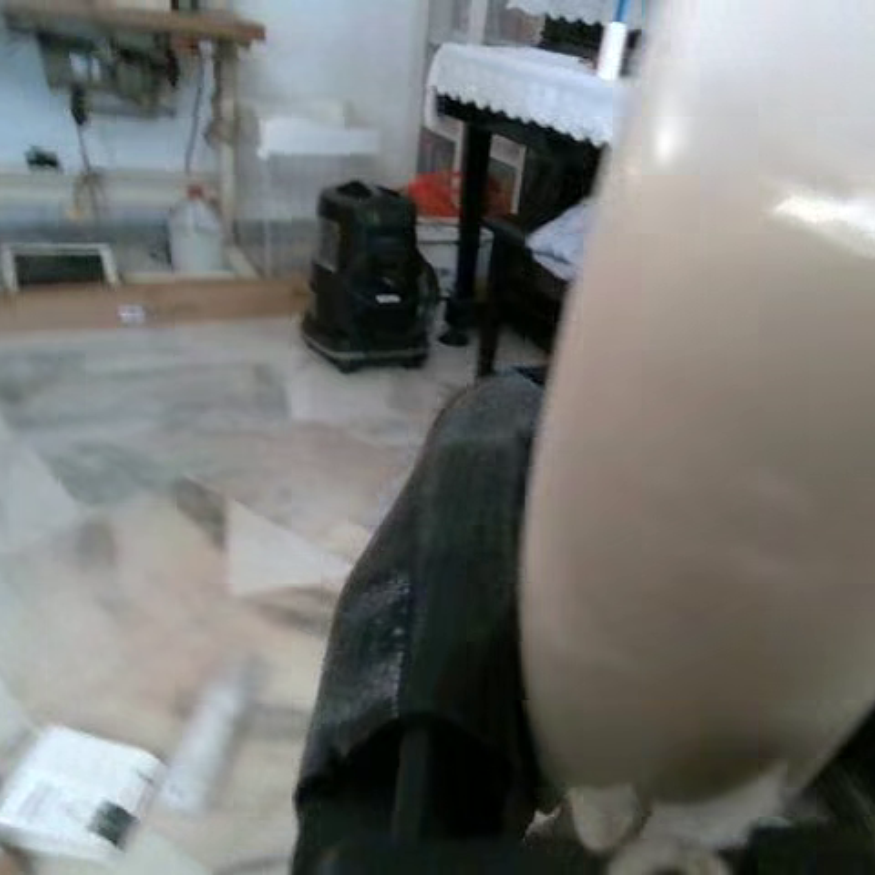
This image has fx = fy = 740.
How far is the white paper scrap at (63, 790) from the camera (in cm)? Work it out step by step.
Real size ≈ 14.7 cm
Edges: (15, 766), (134, 825)
Size in the image = √((134 - 15)² + (825 - 766)²) = 133 px
Depth = focal length × real size / size in the image = 740 × 14.7 / 133 = 81.8 cm
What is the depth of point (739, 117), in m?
0.062
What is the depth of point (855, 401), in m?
0.061
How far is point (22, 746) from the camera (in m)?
0.871
